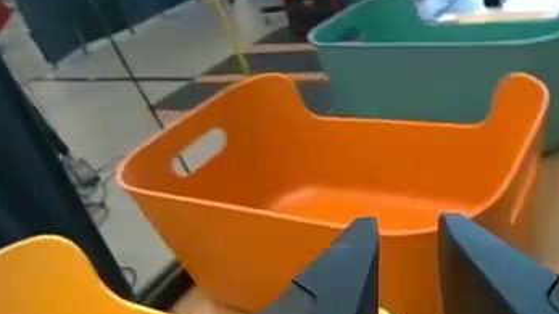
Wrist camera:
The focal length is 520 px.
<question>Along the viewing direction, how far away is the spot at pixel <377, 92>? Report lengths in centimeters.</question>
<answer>Roughly 50.2 cm.</answer>
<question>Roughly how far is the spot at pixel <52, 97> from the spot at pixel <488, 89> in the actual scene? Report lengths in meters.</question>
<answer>Looks like 4.343 m.</answer>
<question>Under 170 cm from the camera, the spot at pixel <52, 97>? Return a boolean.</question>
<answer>False</answer>
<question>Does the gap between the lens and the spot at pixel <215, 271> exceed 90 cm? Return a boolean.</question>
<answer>False</answer>
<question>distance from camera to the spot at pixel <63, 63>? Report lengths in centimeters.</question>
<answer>It's roughly 465.4 cm from the lens.</answer>
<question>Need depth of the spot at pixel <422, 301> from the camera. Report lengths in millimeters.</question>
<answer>Around 258 mm.</answer>
